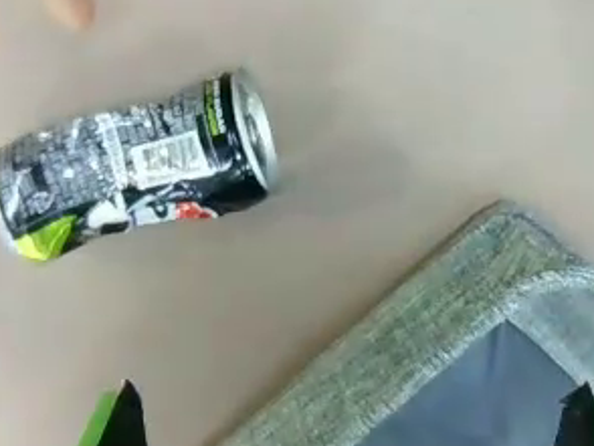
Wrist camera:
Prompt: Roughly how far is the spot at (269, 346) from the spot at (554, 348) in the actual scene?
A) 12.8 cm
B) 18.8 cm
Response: A

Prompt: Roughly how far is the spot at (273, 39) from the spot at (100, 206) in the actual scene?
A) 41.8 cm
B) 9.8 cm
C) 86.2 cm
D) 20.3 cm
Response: B

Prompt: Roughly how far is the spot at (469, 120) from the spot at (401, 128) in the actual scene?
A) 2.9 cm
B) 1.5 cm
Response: A

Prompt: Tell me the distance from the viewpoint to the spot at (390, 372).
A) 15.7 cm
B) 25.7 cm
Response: B

